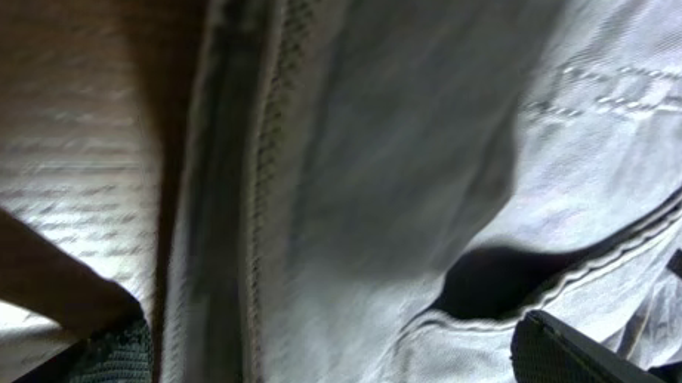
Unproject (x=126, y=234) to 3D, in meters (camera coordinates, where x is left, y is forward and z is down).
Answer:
(0.040, 0.088, 0.008)

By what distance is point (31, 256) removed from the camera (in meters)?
0.08

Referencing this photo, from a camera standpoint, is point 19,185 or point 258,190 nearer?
point 19,185

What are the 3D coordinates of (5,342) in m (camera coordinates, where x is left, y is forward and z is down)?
(0.058, 0.083, 0.026)

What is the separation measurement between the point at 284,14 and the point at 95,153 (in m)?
0.04

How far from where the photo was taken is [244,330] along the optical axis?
0.361 ft

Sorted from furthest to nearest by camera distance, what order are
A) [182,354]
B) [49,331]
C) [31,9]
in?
[182,354] → [49,331] → [31,9]

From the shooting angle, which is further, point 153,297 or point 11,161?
point 153,297

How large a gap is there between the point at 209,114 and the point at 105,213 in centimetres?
2.5

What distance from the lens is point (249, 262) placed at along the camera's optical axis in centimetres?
10.1

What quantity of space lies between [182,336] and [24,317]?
3.2cm

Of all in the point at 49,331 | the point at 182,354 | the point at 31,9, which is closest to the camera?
the point at 31,9

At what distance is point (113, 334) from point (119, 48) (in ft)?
0.16

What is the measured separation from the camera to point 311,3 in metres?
0.08

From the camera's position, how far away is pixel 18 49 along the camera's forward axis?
6.5cm

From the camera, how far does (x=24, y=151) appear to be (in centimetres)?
7.2

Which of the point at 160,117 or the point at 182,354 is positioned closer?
the point at 160,117

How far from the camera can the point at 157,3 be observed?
2.92 inches

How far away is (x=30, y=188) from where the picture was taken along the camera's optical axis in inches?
2.93

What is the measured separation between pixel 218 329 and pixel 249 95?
54mm

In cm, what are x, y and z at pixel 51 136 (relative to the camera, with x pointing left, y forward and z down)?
(4.5, 7.3, -0.9)

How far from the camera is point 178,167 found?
0.09 m
